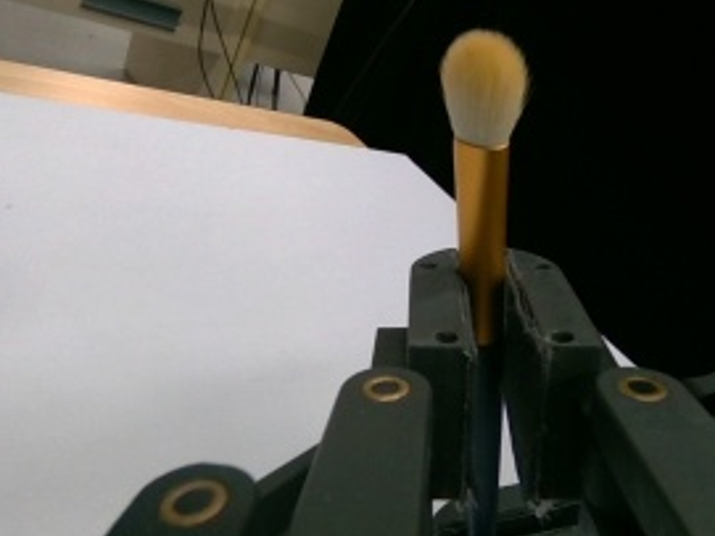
Between pixel (315, 6) and the dark handle at (486, 418), the one lying at greater depth is pixel (315, 6).
Pixel (328, 252) lies at roughly 36.8 centimetres from the camera.
Of pixel (436, 120) and pixel (51, 278), the one with the larger depth is pixel (436, 120).
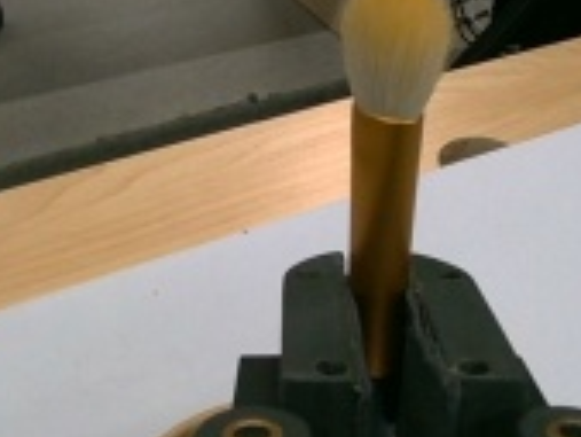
Between the makeup brush at (386, 208) and pixel (565, 304), the one lying at greater depth is pixel (565, 304).
Pixel (135, 18) lies at roughly 179.3 centimetres from the camera.
Of pixel (276, 94) and pixel (304, 204), the one with the larger depth is pixel (276, 94).
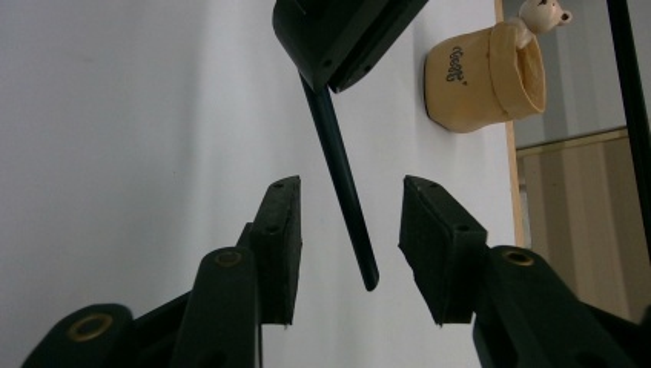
Between the small figurine at (542, 17) and pixel (83, 197), the one lying at greater depth is the small figurine at (542, 17).
Pixel (455, 54) lies at roughly 27.3 centimetres from the camera.
Of pixel (340, 262) and pixel (72, 241), the one with the larger depth is pixel (340, 262).
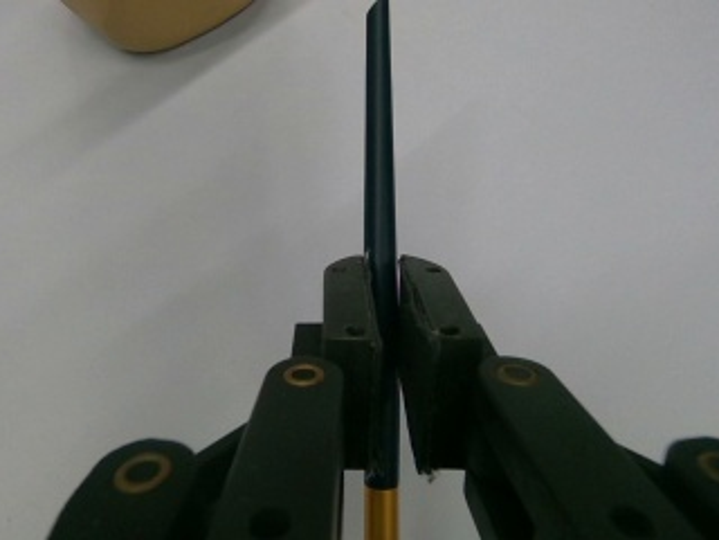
Between the thin dark pen at (378, 145) and pixel (16, 156), the one lying at greater depth is pixel (16, 156).
Pixel (243, 118) lies at roughly 17.4 centimetres from the camera.
Of pixel (183, 399) and pixel (41, 142), the one with the larger depth is pixel (41, 142).
